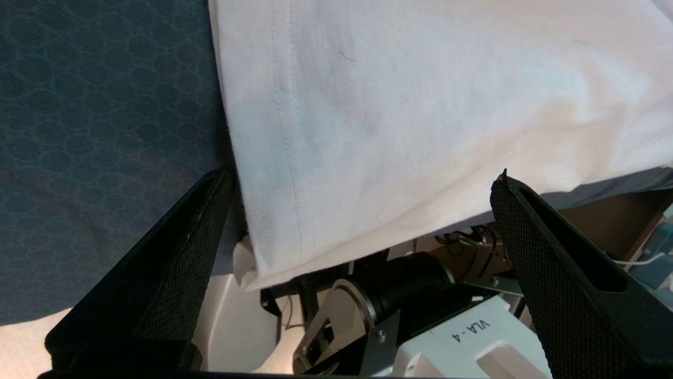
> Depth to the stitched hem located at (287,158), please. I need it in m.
0.131 metres
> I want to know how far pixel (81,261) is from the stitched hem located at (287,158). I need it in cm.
10.0 centimetres
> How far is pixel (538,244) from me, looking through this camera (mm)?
92 millimetres
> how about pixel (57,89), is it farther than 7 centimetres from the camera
yes
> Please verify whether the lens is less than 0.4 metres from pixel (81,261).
yes
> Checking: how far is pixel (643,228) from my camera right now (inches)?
36.0 inches
